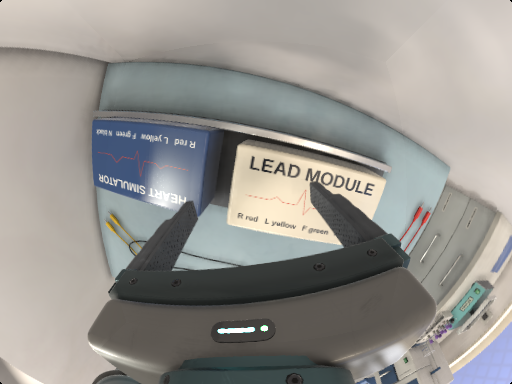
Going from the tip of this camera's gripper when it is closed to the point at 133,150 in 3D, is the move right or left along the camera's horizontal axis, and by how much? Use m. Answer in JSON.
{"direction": "left", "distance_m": 0.185}

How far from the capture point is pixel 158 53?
0.766 ft

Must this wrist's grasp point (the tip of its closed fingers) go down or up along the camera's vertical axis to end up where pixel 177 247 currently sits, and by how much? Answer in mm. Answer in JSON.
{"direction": "down", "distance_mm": 36}

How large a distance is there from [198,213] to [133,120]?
0.189 meters

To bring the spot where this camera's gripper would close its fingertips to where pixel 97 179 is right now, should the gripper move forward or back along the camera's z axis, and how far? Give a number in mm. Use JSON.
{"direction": "forward", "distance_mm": 67}

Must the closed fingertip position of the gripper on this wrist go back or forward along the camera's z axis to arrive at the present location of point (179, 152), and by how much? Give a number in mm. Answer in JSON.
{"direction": "forward", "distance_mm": 38}

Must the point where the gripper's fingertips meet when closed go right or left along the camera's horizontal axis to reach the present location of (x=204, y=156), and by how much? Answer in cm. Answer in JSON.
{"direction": "left", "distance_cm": 6.4}

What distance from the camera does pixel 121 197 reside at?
39.0 cm

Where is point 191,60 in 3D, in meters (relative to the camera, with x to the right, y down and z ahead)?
(-0.113, -0.231, 0.269)

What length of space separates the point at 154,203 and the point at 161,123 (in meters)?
0.125

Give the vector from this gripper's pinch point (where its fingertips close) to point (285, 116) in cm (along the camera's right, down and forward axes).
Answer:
(5.4, -13.8, 9.7)

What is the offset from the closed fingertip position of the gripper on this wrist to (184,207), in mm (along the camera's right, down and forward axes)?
(-69, 5, -21)

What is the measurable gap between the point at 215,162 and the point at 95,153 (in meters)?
0.231

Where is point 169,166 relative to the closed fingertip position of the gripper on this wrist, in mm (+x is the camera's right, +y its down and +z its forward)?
(-120, -47, 46)

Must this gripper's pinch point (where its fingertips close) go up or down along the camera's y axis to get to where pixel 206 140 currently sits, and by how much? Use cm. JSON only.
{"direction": "up", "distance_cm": 7.8}

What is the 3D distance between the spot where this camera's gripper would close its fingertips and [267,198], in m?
0.054

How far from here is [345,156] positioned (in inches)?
10.90

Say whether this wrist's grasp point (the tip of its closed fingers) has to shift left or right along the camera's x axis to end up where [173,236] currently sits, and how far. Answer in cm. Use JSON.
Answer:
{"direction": "left", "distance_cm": 6.3}

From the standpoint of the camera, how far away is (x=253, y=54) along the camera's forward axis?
19.4cm

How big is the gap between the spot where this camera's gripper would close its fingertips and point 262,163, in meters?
0.060
